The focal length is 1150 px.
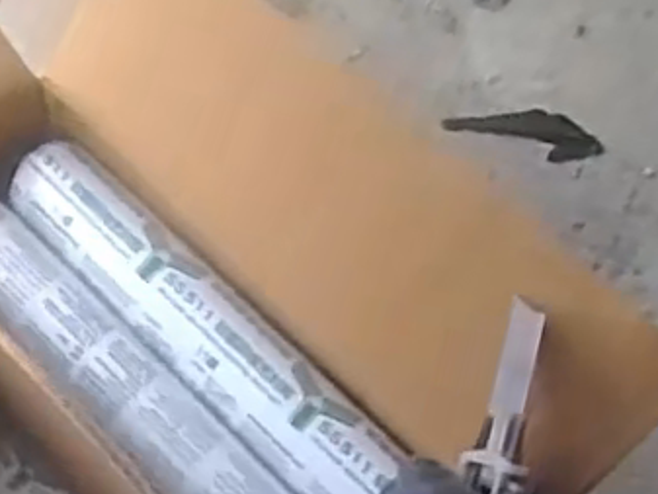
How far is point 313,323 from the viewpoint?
522mm

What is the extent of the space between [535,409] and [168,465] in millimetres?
160

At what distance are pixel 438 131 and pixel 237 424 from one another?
35.4 centimetres

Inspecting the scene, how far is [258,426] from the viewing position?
530mm

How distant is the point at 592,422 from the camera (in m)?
0.468

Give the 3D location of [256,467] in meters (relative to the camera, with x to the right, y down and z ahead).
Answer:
(-0.033, 0.099, 0.524)

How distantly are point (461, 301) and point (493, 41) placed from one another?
415 millimetres

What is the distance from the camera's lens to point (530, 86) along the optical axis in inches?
33.02

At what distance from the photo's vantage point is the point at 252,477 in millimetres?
519

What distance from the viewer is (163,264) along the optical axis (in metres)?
0.545

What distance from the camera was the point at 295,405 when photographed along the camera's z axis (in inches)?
20.83

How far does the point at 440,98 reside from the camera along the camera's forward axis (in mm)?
832

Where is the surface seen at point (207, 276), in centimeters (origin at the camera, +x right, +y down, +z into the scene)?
(-5.8, 1.4, 54.4)

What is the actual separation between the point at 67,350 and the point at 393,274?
6.08 inches

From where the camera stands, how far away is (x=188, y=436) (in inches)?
20.37

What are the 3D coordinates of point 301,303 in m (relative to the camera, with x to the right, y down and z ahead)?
(-0.013, 0.025, 0.524)
